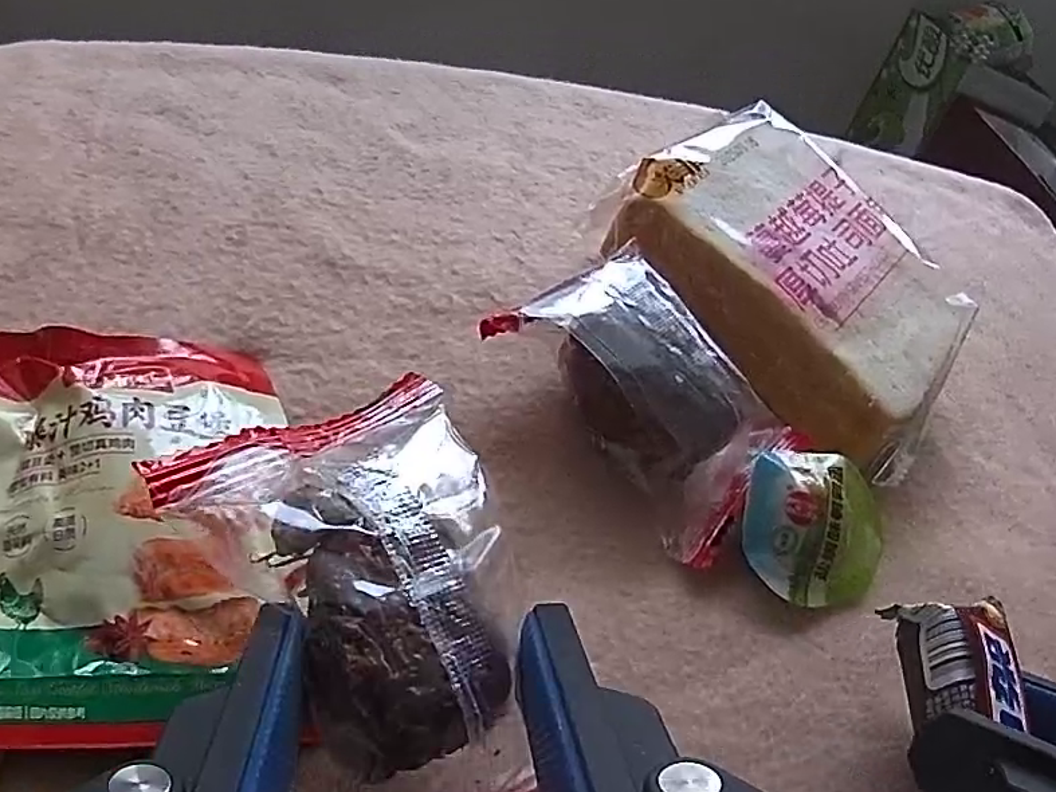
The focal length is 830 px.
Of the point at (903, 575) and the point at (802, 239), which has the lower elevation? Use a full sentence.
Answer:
Of the point at (903, 575) and the point at (802, 239), the point at (903, 575) is lower.
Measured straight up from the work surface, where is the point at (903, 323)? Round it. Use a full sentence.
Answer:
Relative to the work surface, the height of the point at (903, 323) is 0.03 m.
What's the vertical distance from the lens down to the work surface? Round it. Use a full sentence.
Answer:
The camera is 0.15 m above the work surface.
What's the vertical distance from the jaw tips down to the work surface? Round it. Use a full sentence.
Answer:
The fingertips are 0.03 m off the work surface.
